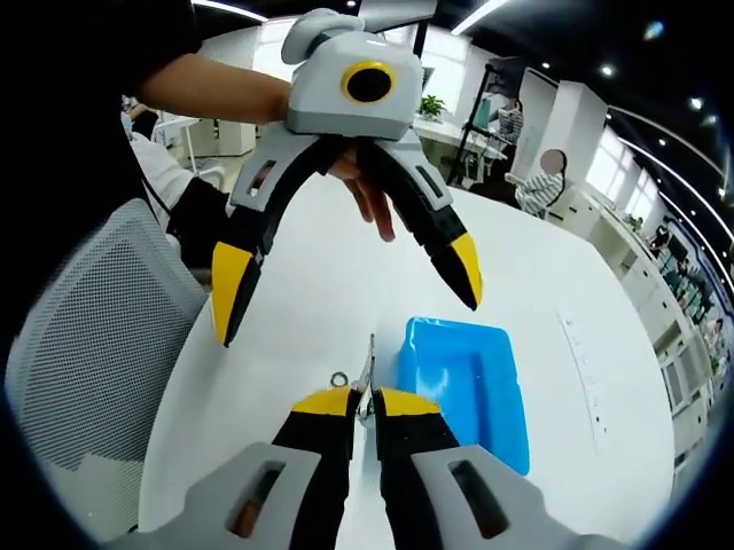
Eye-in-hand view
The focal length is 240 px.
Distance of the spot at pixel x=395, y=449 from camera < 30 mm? No.
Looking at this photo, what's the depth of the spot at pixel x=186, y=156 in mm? 2329 mm.
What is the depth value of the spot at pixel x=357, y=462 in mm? 172 mm.
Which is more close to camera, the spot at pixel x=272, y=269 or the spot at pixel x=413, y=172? The spot at pixel x=413, y=172.
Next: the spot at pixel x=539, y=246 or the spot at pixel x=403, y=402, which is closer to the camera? The spot at pixel x=403, y=402.
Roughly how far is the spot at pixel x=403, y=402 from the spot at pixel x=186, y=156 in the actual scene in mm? 3820 mm.
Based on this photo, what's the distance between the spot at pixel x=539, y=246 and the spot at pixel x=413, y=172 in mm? 582 mm.
